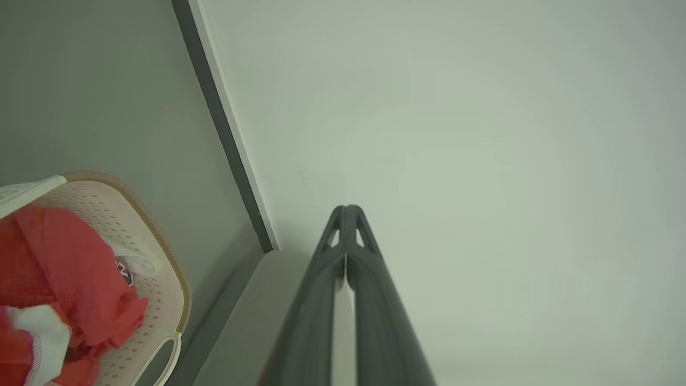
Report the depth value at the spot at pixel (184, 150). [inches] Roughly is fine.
22
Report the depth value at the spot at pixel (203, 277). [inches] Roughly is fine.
25
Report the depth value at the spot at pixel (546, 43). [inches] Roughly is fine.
19
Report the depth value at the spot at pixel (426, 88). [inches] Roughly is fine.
22
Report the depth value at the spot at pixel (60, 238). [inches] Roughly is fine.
12
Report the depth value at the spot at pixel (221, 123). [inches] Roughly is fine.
26
